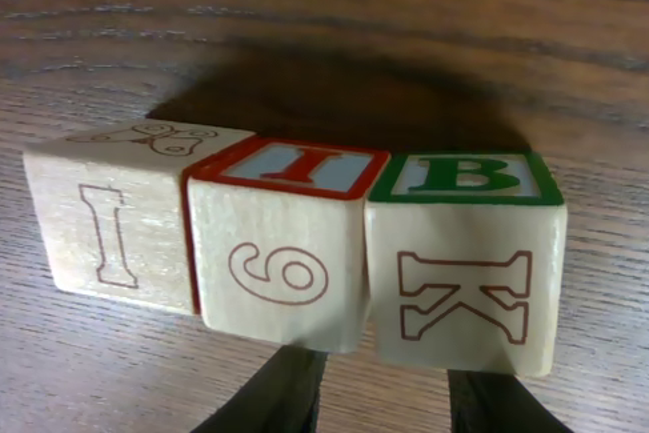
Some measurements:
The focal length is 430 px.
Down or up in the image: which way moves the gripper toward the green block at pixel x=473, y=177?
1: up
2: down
1

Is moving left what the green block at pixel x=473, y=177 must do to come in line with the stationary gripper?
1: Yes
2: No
1

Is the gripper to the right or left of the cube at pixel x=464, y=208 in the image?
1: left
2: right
1

